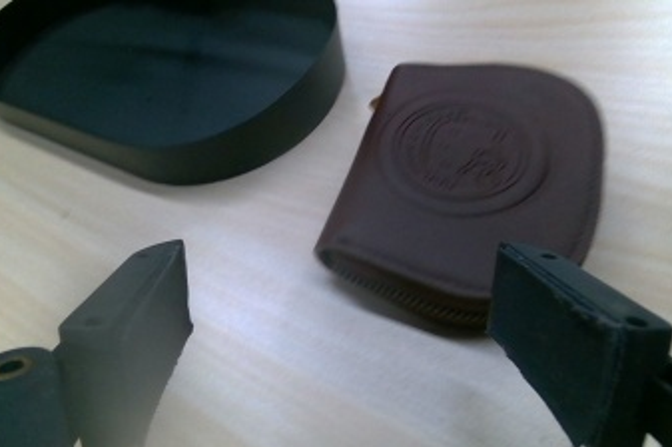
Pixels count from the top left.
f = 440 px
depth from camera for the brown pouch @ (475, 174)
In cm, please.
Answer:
about 15.4 cm
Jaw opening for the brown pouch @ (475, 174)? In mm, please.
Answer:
about 86 mm
